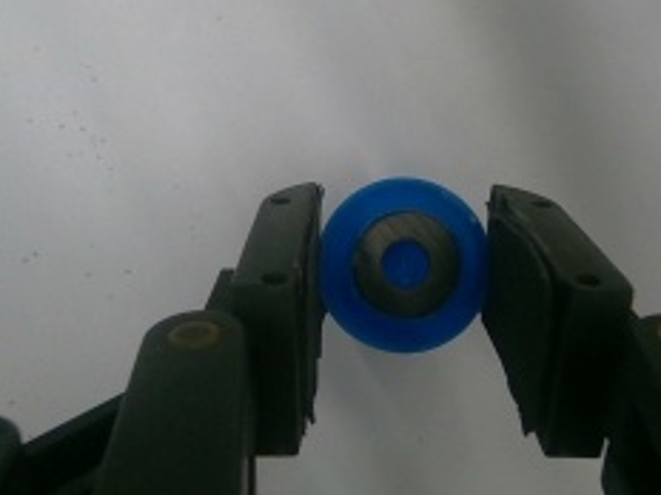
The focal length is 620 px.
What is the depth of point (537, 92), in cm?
13.7
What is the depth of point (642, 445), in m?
0.066
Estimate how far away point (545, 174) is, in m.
0.138
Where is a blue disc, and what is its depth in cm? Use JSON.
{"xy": [400, 334], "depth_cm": 9.1}
